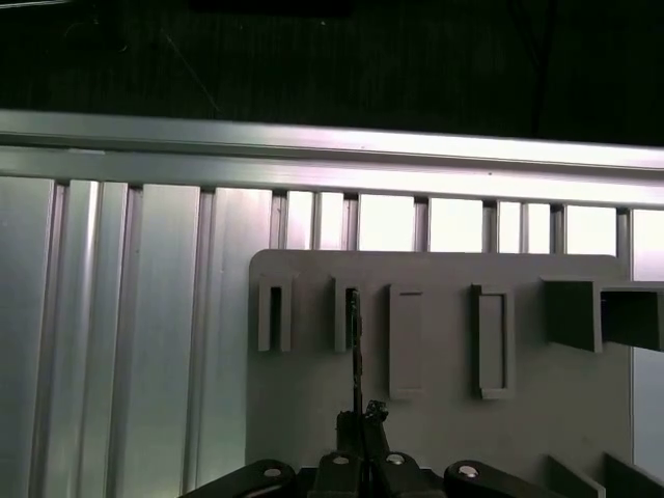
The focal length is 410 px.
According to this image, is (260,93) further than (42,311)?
Yes

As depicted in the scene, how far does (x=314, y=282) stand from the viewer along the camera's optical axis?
0.217 m

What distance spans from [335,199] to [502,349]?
0.388ft

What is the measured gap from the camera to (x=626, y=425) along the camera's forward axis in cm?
22.3

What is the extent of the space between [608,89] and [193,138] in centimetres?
125.7

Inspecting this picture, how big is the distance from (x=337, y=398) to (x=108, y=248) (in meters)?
0.146

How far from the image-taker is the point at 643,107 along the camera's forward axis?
1.098 metres

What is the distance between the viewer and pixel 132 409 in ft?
0.706

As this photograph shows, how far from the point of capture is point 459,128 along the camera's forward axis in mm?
1069

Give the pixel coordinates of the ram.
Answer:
(355,353)

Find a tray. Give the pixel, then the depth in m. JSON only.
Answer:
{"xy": [445, 437], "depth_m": 0.218}

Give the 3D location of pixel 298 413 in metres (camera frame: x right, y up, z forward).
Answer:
(-0.018, -0.084, 0.214)

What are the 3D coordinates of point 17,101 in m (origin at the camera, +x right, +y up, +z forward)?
(-0.794, 0.384, 1.022)

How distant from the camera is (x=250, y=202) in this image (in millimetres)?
224

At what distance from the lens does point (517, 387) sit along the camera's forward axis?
0.221 metres

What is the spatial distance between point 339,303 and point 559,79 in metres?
1.183

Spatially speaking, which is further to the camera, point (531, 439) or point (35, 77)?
point (35, 77)

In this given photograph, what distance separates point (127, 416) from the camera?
0.215 metres

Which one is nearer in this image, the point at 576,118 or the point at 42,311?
the point at 42,311
